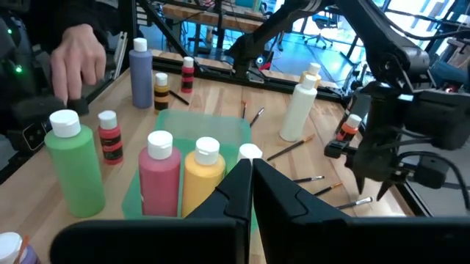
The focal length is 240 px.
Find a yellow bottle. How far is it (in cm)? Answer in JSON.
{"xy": [313, 69], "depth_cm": 59.6}
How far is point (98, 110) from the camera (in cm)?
55.8
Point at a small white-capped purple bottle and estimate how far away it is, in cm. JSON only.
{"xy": [139, 54], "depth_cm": 52.2}
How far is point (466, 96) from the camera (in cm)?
30.9
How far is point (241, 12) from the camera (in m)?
1.800
